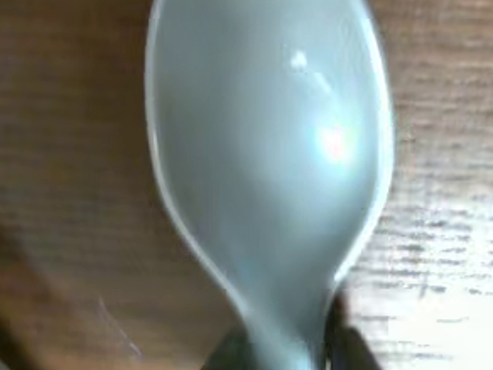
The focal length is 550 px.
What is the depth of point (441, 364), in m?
0.103
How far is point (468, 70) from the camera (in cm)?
8.1
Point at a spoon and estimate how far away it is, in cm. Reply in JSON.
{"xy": [267, 90], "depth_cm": 8.0}
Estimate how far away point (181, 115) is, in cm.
8.1
